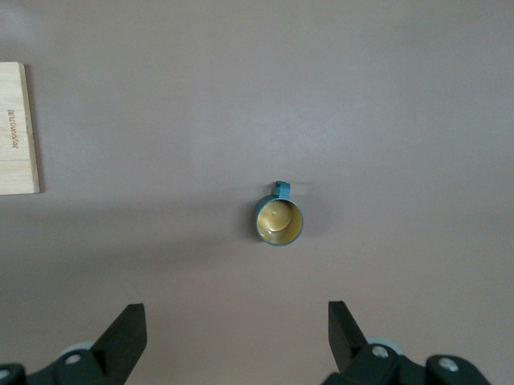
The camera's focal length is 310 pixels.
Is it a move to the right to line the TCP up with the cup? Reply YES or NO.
YES
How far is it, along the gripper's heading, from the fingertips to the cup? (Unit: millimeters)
about 442 millimetres
